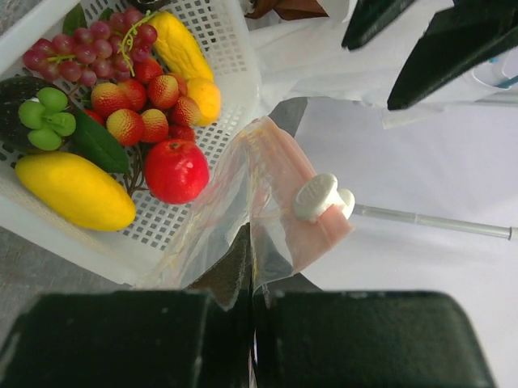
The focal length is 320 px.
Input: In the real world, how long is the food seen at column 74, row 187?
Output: About 114 mm
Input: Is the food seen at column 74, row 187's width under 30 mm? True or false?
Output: False
